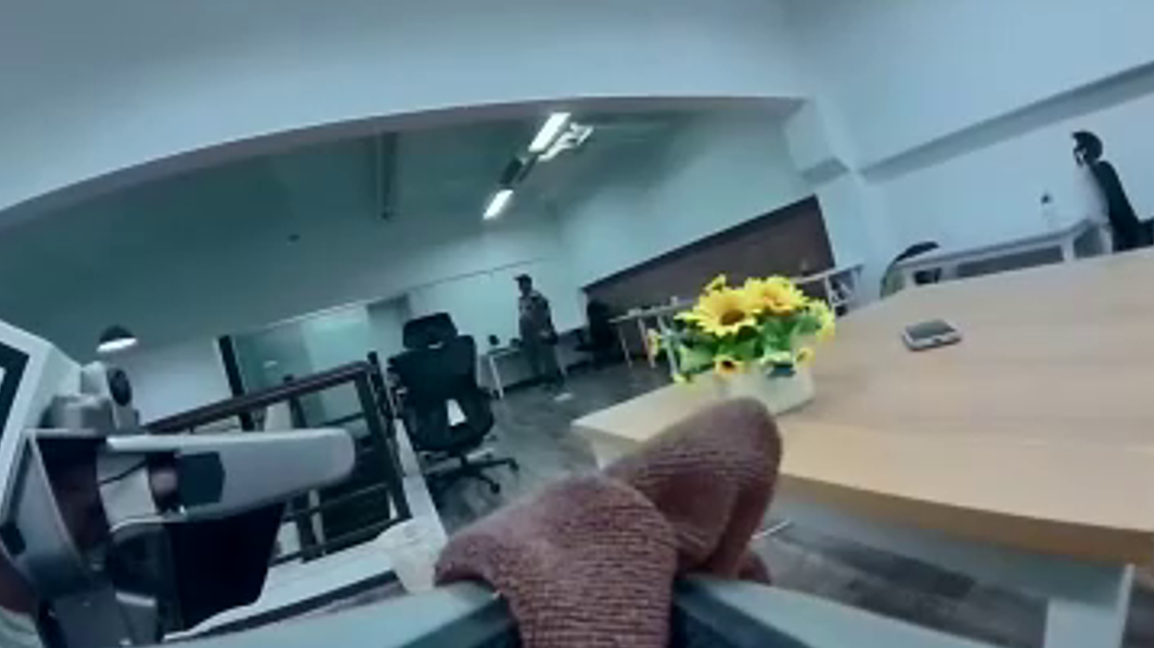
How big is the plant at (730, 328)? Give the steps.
Real size ≈ 20.6 cm
Opposite edges: (668, 332), (832, 322)
Size in the image = √((832 − 668)² + (332 − 322)²) = 164 px
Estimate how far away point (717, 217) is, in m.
5.125
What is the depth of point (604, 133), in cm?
506.2
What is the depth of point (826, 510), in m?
0.390
